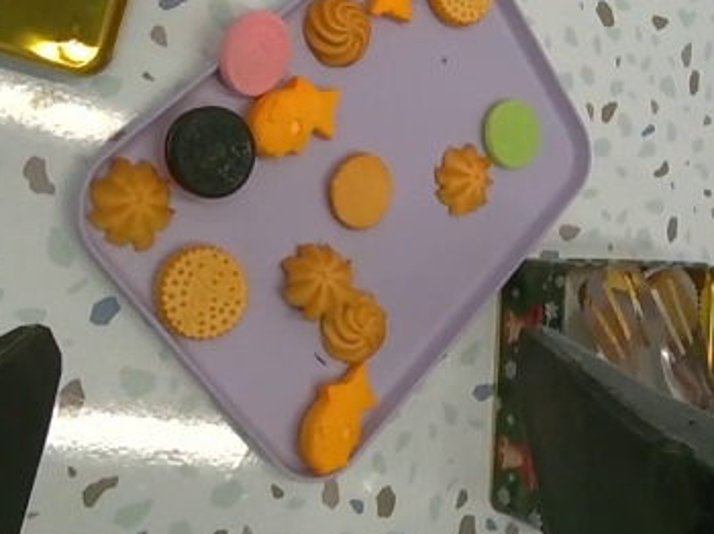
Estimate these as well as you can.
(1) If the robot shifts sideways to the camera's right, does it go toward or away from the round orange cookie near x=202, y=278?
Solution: away from
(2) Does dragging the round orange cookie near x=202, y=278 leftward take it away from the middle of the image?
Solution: yes
